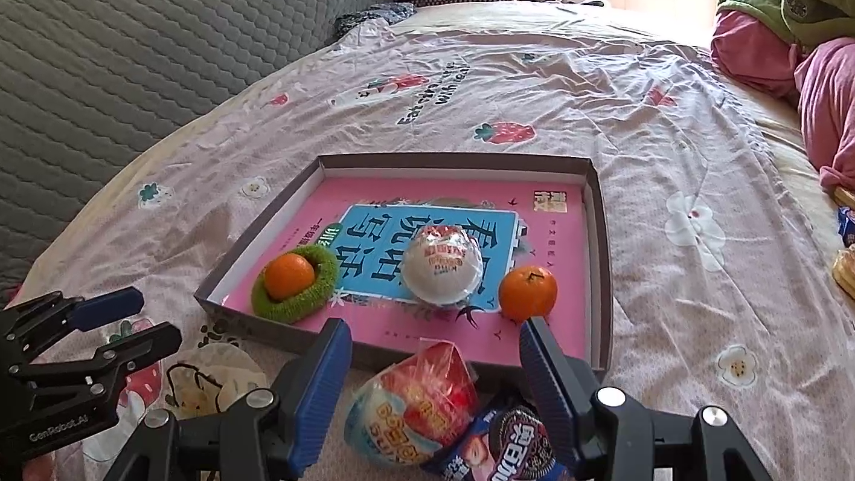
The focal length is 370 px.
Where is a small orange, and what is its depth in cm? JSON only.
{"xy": [526, 290], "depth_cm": 22.2}
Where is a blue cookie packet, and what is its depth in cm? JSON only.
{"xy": [503, 465], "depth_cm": 14.8}
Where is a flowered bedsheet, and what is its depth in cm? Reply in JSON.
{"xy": [728, 309], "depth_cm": 21.3}
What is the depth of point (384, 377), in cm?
17.2
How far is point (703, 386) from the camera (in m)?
0.177
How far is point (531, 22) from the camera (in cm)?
104.6
